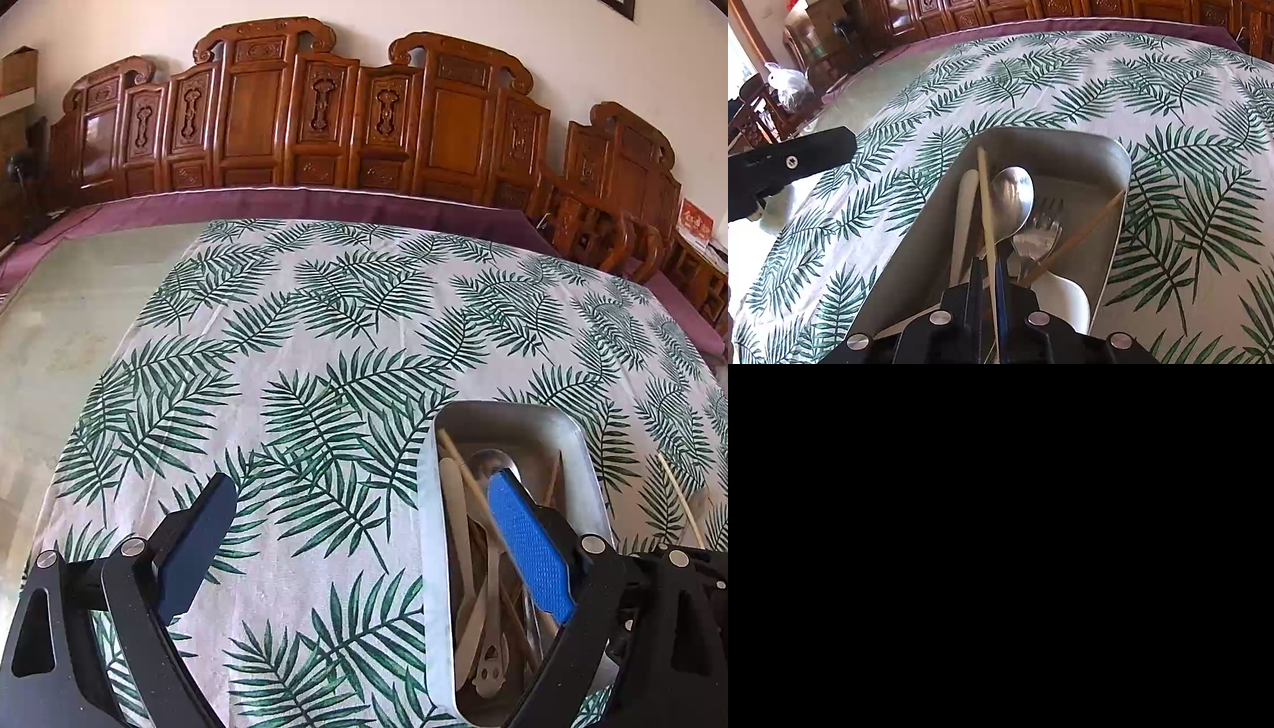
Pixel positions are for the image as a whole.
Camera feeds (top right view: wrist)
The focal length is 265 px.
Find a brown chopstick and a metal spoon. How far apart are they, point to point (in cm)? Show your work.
Brown chopstick: pixel (1079, 235), depth ≈ 17.5 cm
Metal spoon: pixel (1012, 199), depth ≈ 17.2 cm
Offset in the image plane ≈ 5.3 cm
Depth offset = 17.5 - 17.2 = 0.3 cm
Straight-line distance = sqrt(offset in the image plane^2 + depth offset^2) = sqrt(5.3^2 + 0.3^2) = 5.3 cm
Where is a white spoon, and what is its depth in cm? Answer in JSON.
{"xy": [1064, 296], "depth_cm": 13.4}
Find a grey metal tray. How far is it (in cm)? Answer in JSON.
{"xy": [1075, 145], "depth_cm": 18.0}
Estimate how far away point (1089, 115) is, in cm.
26.4
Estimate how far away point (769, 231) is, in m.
0.338
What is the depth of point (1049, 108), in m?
0.293
